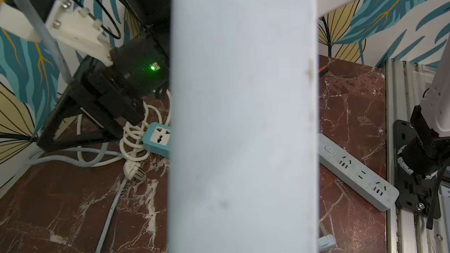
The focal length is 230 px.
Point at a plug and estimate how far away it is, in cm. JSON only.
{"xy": [132, 166], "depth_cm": 45.6}
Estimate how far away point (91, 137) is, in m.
0.250
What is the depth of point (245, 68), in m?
0.048
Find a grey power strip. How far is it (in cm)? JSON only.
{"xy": [349, 169], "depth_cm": 44.6}
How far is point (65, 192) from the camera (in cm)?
45.4
